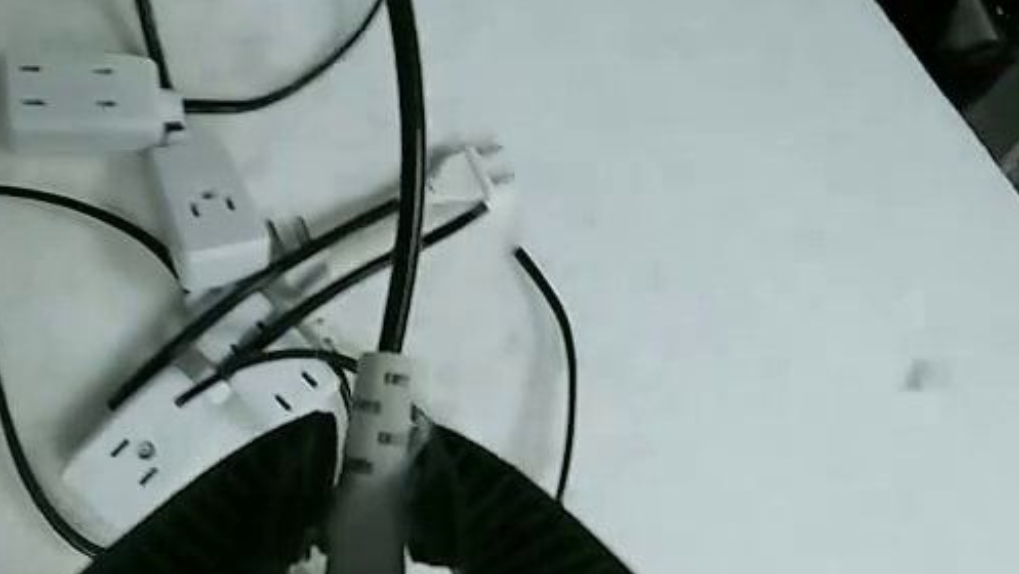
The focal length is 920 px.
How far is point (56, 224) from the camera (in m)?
0.305
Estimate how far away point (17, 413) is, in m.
0.291
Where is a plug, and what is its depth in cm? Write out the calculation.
Location: (101, 105)
Opposite edges: (92, 154), (93, 58)
Apparent size = √((93 - 92)² + (154 - 58)²) = 96 px
Physical size ≈ 3.1 cm
Depth = focal length × physical size / apparent size = 920 × 3.1 / 96 = 29.7 cm
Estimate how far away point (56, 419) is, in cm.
29.4
